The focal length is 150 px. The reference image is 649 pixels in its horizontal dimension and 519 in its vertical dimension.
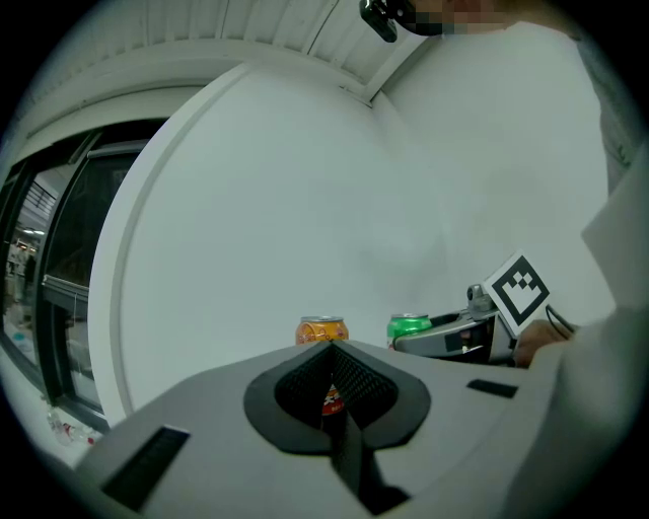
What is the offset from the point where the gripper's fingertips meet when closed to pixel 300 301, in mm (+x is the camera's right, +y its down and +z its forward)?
(-74, 44, 248)

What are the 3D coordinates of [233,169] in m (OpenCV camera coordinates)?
(-0.268, -0.260, 0.357)

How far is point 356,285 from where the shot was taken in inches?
17.06

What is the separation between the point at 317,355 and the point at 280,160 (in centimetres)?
53.0

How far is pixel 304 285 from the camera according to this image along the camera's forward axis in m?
0.37

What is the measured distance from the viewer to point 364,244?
1.579 feet

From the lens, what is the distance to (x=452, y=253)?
46.0 cm

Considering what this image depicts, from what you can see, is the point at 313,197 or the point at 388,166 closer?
the point at 313,197

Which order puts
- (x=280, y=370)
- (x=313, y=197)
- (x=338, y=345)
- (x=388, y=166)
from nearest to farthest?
(x=280, y=370), (x=338, y=345), (x=313, y=197), (x=388, y=166)

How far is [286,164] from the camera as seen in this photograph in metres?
0.43

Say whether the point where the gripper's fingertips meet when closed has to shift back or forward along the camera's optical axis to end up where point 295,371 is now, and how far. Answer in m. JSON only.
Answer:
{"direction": "back", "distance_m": 0.045}

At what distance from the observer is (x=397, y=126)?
0.68 m

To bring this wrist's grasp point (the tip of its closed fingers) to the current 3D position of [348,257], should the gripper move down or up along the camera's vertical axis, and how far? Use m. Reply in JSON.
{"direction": "up", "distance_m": 0.062}

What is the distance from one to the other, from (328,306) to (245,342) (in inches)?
8.31

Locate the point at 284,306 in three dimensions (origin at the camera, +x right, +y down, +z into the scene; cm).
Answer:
(-10.1, 10.6, 34.0)

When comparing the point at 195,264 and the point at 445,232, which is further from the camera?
the point at 445,232

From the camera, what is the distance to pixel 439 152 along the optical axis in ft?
1.64

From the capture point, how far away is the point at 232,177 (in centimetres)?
35.1

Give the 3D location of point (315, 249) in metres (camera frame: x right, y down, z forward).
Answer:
(-0.033, -0.030, 0.407)

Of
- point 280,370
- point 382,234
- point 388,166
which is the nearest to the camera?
point 280,370

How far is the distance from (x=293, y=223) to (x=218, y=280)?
23.0 cm

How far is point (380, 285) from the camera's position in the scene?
0.47 m

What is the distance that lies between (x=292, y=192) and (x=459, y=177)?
622 mm

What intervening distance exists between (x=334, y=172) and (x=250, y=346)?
580mm

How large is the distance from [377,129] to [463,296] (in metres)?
1.03

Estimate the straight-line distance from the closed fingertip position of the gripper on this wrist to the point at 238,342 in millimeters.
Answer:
289
